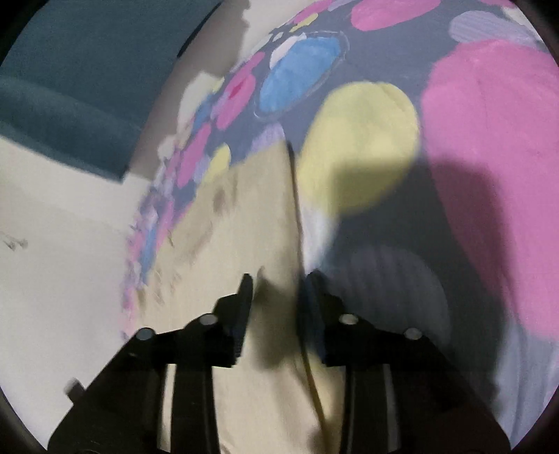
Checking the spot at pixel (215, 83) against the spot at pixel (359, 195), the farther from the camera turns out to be the spot at pixel (215, 83).
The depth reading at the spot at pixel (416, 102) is nine centimetres.
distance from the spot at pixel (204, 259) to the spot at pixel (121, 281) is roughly one hundred eighteen centimetres
